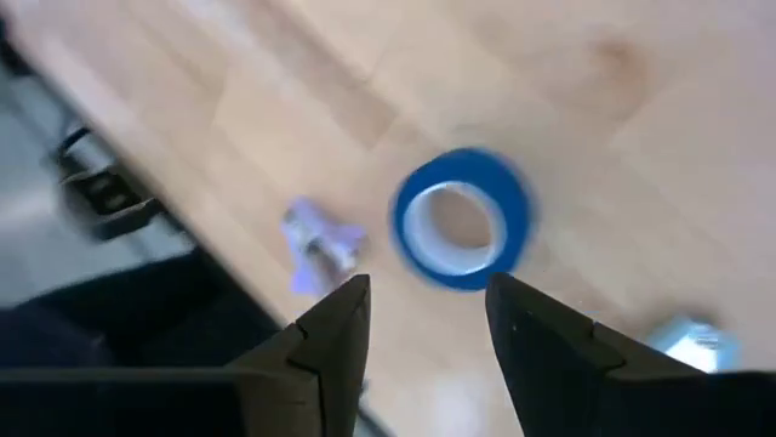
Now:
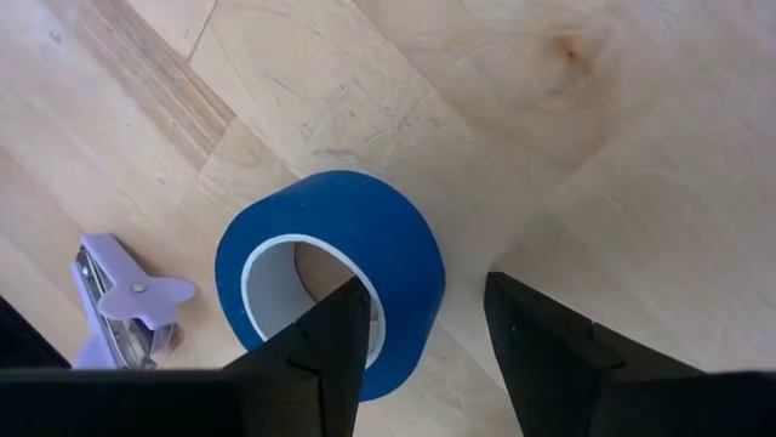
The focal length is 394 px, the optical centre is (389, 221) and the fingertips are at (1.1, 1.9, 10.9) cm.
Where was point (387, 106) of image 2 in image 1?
[497, 96]
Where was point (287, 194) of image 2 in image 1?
[435, 163]
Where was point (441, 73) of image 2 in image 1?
[531, 74]
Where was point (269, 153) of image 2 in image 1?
[420, 134]
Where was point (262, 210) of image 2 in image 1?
[420, 175]
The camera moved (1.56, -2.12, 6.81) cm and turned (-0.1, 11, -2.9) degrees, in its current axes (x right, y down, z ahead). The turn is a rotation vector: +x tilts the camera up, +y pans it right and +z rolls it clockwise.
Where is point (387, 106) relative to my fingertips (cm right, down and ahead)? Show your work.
In image 1: (497, 96)
Lens distortion: small
Corrected for the turn = (497, 96) rotated by (0.1, -11, 2.9) degrees = (425, 103)
Shift in x = 425 - 387 = 38 px
Pixels from centre = 425 - 389 = 36 px
Depth = (focal length · move right - pixels from centre · move ahead) / shift = (394 · 1.56 - 36 · 6.81) / 38 = (614.64 - 245.16) / 38 = 369.48 / 38 = 9.7 cm
Right of the camera = (x - centre x) · depth / focal length = (387 - 389) · 9.7 / 394 = 0.0 cm
Down from the camera = (y - centre y) · depth / focal length = (106 - 221) · 9.7 / 394 = -2.8 cm
Offset = (right, down, depth) - fingertips = (0.0, -2.8, 9.7) - (1.1, 1.9, 10.9) = (-1.1, -4.7, -1.2) cm
Between the fingers? no
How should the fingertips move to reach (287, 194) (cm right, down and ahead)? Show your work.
In image 1: (435, 163)
Lens distortion: small
Corrected for the turn = (435, 163) rotated by (0.1, -11, 2.9) degrees = (362, 163)
Shift in x = 362 - 287 = 75 px
Pixels from centre = 362 - 389 = -27 px
Depth = (focal length · move right - pixels from centre · move ahead) / shift = (394 · 1.56 - (-27) · 6.81) / 75 = (614.64 - (-183.87)) / 75 = 798.51 / 75 = 10.6 cm
Right of the camera = (x - centre x) · depth / focal length = (287 - 389) · 10.6 / 394 = -2.7 cm
Down from the camera = (y - centre y) · depth / focal length = (194 - 221) · 10.6 / 394 = -0.7 cm
Offset = (right, down, depth) - fingertips = (-2.7, -0.7, 10.6) - (1.1, 1.9, 10.9) = (-3.8, -2.6, -0.3) cm
Between the fingers? no
